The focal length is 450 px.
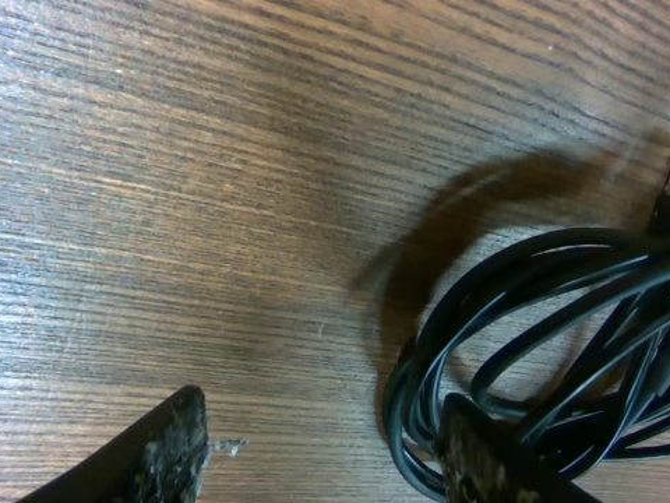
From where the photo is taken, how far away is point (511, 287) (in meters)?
0.101

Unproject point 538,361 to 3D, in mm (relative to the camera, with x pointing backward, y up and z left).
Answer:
(-135, -33, -61)

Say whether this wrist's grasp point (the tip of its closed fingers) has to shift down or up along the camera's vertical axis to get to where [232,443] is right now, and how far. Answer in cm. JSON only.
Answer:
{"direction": "down", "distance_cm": 1.8}

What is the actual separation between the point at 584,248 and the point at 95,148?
0.104 m

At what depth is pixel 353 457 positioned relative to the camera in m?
0.134

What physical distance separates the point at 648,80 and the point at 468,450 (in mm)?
95

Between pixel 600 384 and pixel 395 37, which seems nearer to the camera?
pixel 395 37

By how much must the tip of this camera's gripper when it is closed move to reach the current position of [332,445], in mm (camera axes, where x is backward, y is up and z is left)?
(-35, -22, -2)

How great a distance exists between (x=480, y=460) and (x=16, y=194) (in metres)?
0.096

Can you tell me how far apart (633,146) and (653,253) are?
0.034m

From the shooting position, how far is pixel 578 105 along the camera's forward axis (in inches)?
4.14

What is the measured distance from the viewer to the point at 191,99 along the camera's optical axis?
0.086 m

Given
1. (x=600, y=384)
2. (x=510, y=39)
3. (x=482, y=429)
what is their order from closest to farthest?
(x=482, y=429) < (x=510, y=39) < (x=600, y=384)

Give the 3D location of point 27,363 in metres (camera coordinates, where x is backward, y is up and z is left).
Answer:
(-0.099, -0.025, 0.068)

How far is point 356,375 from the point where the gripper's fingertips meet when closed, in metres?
0.027

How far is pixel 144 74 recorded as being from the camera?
0.082 metres

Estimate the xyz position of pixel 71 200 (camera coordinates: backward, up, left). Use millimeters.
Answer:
(-87, 10, 52)

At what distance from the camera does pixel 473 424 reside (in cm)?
7.7

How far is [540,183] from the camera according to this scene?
0.111 metres

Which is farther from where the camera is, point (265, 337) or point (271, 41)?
point (265, 337)

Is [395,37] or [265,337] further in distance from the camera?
[265,337]

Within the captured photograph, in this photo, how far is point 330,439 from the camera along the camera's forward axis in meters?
0.128

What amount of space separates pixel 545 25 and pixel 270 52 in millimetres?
59

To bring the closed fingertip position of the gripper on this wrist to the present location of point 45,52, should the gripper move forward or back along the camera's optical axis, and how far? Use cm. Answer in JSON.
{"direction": "back", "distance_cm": 1.8}

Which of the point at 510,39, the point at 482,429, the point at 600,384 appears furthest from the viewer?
the point at 600,384

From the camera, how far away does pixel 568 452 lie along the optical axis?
0.446 ft

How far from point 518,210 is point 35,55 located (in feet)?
0.348
